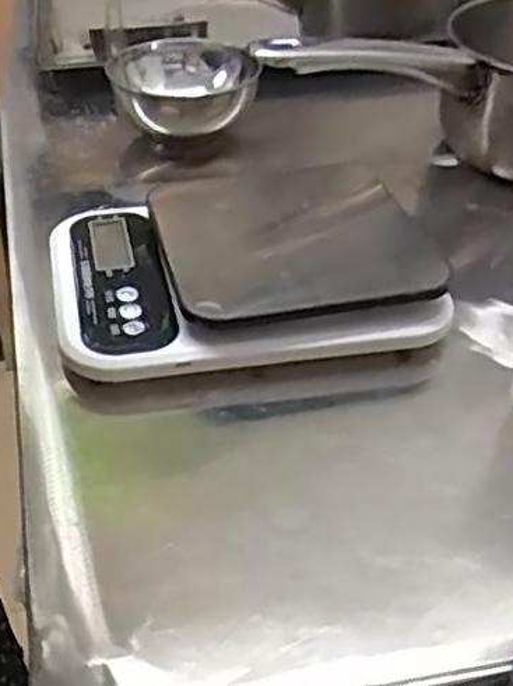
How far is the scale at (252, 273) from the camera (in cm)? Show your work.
Opposite edges: (55, 303), (447, 260)
Real size ≈ 21.6 cm
Size in pixels = √((447 - 55)² + (303 - 260)²) = 394 px
Focal length ≈ 860 px
Depth = focal length · real size / size in pixels = 860 · 21.6 / 394 = 47.1 cm
